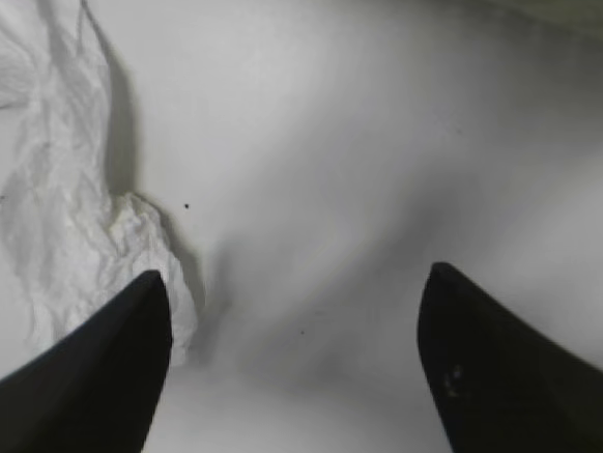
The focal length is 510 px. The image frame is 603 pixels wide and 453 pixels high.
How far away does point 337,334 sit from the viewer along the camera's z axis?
15.6 centimetres

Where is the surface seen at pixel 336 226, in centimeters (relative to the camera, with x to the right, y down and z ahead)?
(1.0, 0.0, 14.7)

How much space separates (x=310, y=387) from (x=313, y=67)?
0.316 feet

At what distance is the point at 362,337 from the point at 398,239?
3.2 cm

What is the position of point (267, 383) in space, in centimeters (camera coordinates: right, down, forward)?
(-1.1, 4.9, 16.3)

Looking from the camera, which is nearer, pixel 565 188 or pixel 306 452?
pixel 565 188

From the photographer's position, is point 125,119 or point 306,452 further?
point 306,452

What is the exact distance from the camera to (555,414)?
0.217 ft

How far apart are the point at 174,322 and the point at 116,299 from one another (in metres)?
0.056

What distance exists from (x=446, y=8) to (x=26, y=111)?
4.49 inches

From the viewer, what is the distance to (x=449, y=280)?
0.110 metres

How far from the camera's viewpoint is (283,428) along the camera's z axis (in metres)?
0.166

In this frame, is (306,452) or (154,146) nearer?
(154,146)

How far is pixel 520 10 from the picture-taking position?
12.6 centimetres

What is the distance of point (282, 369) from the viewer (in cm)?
16.1

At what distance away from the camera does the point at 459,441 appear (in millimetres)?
101

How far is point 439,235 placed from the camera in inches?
5.67

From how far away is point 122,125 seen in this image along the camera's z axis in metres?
0.146

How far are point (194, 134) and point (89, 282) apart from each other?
5.1 cm

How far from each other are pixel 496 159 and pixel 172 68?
93 millimetres

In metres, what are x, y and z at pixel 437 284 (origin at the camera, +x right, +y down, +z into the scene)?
(0.029, 0.012, 0.108)
